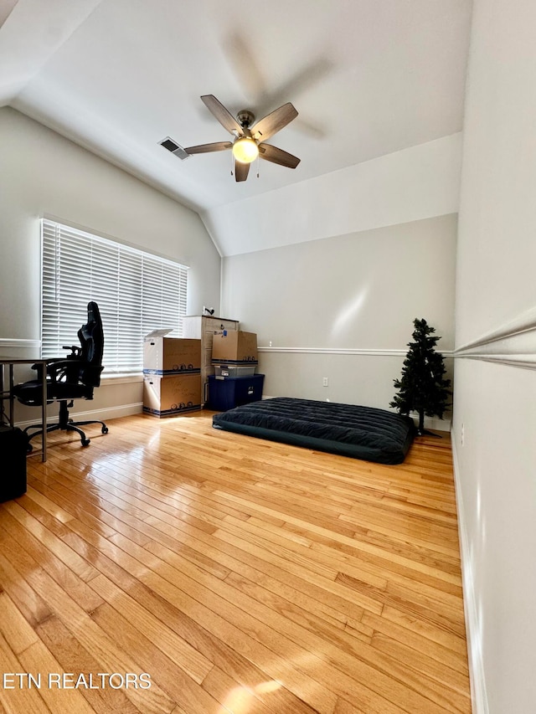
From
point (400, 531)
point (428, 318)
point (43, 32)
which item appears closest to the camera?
point (400, 531)

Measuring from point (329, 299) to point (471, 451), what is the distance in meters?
3.05

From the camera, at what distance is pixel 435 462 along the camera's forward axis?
2248 mm

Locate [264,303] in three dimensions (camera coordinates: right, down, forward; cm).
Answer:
(-6, -87, 449)

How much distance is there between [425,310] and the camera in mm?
3307

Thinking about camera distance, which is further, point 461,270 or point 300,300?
point 300,300

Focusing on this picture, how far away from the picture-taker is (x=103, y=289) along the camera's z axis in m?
3.40

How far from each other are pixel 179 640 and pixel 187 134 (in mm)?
3816

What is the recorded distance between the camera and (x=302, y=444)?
8.33ft

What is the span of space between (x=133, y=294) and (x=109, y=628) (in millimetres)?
3609

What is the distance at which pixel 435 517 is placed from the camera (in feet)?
4.84

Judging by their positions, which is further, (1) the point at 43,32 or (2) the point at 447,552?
(1) the point at 43,32

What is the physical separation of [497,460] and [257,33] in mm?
2883

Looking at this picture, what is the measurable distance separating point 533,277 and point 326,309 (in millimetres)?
3658

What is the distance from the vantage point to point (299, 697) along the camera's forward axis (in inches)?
27.7

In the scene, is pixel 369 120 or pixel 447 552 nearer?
pixel 447 552

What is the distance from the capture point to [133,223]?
3625mm

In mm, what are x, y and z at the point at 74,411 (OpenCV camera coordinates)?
(-2196, 619, 3148)

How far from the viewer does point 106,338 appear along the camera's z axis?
3480 mm

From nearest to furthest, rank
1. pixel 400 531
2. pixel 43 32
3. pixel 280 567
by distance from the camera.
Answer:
pixel 280 567
pixel 400 531
pixel 43 32

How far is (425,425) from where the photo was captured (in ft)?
10.7

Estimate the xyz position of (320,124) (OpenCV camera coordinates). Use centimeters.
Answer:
(50, -223, 265)

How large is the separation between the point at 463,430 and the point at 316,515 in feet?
3.03
